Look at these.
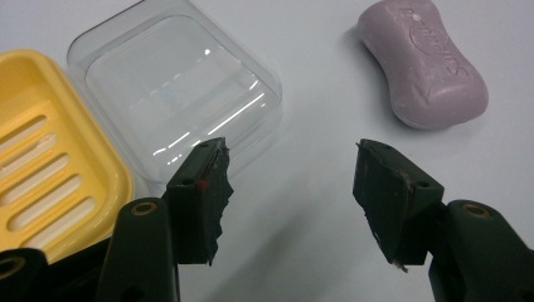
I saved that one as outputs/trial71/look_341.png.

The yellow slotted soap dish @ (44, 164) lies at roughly 6.2 inches from the camera.
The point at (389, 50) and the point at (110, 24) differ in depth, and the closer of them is the point at (389, 50).
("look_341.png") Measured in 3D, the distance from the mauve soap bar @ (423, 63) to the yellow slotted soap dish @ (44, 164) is 8.7 inches.
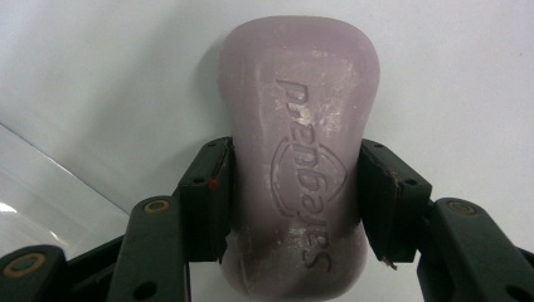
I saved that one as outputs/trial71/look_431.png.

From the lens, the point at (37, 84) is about 3.9 inches away.
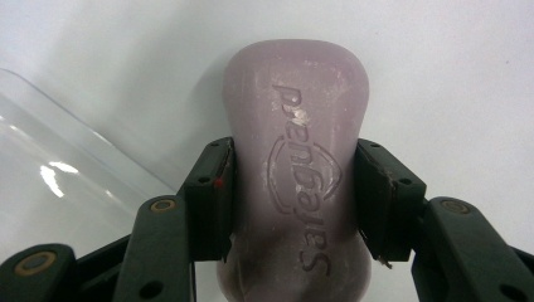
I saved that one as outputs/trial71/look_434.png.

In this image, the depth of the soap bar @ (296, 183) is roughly 3.2 inches.
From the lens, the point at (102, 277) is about 2.4 inches away.
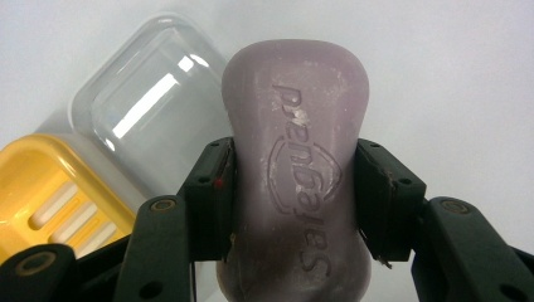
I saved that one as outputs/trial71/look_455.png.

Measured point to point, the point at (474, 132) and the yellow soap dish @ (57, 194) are 10.4 inches apart.
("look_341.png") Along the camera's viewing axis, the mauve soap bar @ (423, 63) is 5.8 inches out.
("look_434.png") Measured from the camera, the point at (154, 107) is 5.1 inches away.
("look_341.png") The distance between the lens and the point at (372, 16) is 6.7 inches.
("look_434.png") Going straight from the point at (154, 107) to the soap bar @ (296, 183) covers 3.3 inches.
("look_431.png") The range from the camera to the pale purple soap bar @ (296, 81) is 3.0 inches.
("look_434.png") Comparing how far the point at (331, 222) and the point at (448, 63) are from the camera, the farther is the point at (448, 63).
